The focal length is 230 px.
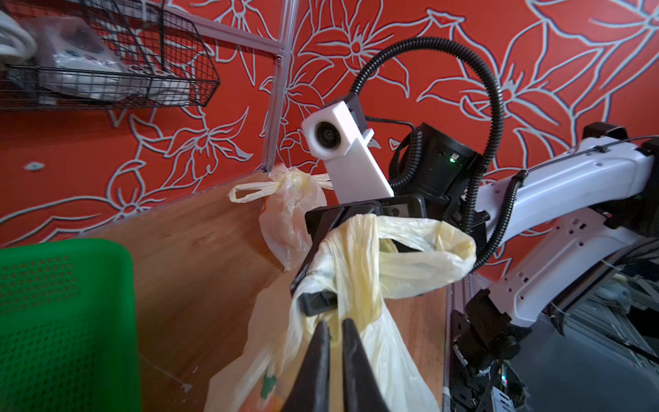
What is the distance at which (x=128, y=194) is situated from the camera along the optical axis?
49.6cm

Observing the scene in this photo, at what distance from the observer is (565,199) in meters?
0.251

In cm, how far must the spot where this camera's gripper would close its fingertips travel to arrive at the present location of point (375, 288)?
3.0

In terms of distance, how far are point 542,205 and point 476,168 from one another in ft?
0.334

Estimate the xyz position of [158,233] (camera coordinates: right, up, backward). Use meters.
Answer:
(-0.333, -0.062, -0.439)

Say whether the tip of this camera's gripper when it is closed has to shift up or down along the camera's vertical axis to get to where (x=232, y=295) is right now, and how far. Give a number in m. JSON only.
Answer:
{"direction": "down", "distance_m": 0.099}

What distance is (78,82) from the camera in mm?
283

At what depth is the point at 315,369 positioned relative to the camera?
0.226ft

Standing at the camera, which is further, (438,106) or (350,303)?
(438,106)

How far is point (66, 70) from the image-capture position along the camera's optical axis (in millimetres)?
260

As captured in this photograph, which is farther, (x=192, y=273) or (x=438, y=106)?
(x=438, y=106)

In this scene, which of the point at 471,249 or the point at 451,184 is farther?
the point at 451,184

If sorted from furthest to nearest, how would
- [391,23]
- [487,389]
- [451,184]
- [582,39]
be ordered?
[391,23]
[582,39]
[487,389]
[451,184]

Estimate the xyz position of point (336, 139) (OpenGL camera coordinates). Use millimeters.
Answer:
(3, 46, -187)

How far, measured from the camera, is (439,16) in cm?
55.1

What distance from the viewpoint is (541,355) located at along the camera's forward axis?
0.456 m

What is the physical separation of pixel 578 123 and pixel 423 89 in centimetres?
33.7

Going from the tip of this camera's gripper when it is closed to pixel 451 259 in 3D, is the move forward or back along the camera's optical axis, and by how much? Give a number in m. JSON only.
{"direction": "forward", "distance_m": 0.032}

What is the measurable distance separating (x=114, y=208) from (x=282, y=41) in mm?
604

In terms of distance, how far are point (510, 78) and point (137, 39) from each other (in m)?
0.757

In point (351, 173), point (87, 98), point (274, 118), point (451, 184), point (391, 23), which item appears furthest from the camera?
point (274, 118)

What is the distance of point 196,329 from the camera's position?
0.330 metres

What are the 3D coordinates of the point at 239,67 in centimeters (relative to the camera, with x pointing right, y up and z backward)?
(-24.9, 32.6, -60.9)

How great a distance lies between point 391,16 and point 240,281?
68.7 cm

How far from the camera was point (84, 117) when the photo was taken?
1.273 ft

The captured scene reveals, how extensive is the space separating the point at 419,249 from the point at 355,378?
0.305 feet

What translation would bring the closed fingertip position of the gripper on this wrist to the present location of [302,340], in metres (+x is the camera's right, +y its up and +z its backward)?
(-0.017, -0.022, -0.032)
